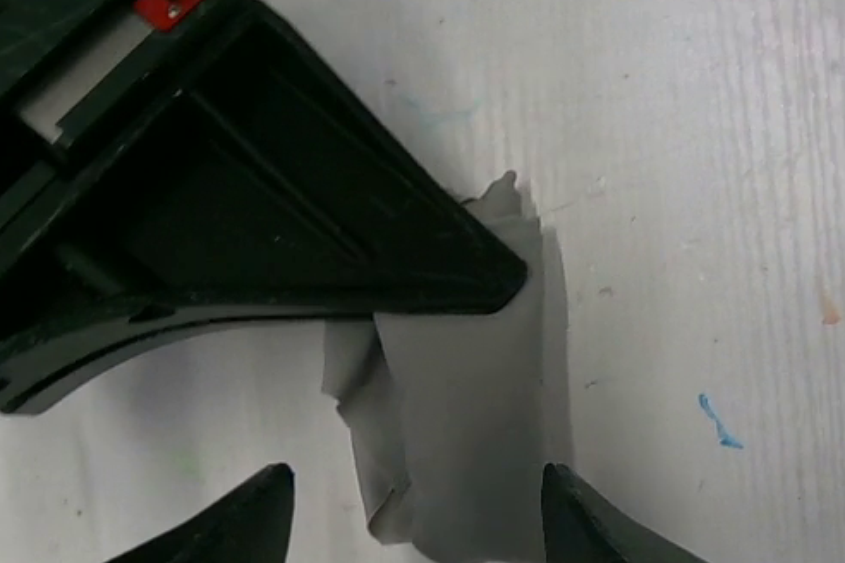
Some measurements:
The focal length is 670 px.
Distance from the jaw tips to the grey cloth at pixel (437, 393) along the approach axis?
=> approx. 2.5 centimeters
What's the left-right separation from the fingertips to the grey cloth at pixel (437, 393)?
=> 0.3 centimeters right
